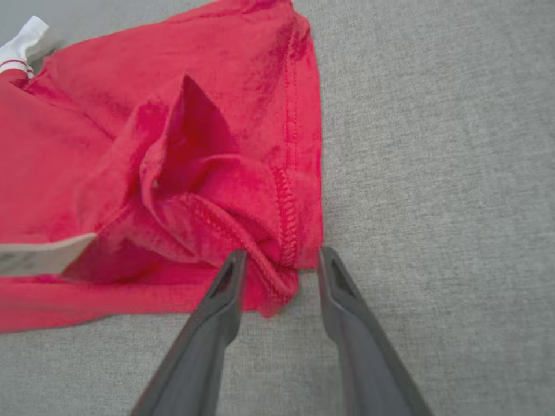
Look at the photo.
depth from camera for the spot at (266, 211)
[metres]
Close to 0.11 metres.
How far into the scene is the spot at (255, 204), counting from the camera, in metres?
Depth: 0.11 metres.
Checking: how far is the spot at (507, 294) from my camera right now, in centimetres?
10 centimetres from the camera.
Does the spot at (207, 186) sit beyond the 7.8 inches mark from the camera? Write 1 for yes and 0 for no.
0
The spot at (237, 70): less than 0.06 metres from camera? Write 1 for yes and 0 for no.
0
